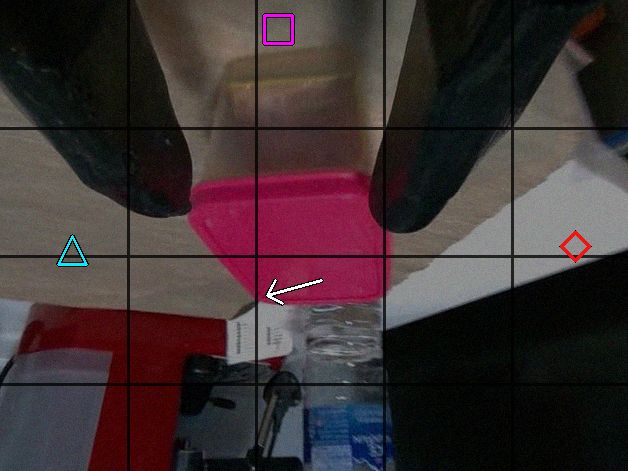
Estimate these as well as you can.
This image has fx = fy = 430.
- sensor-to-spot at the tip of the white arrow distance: 18.7 cm
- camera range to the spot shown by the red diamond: 28.4 cm
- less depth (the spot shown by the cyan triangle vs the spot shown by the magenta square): The spot shown by the magenta square
